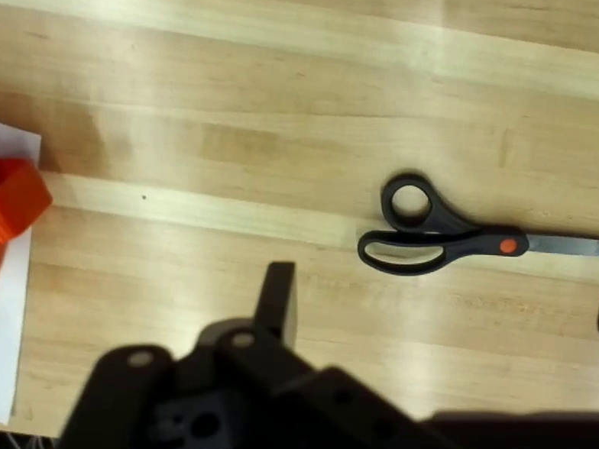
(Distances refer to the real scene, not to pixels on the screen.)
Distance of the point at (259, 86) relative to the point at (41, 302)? 266 mm.
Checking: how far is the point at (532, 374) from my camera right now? 440 mm.
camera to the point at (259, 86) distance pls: 347 mm.
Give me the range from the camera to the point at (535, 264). 389 mm.
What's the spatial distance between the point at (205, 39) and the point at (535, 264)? 268 mm.
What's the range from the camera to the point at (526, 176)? 354 mm.
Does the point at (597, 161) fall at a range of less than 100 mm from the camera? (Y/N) N.
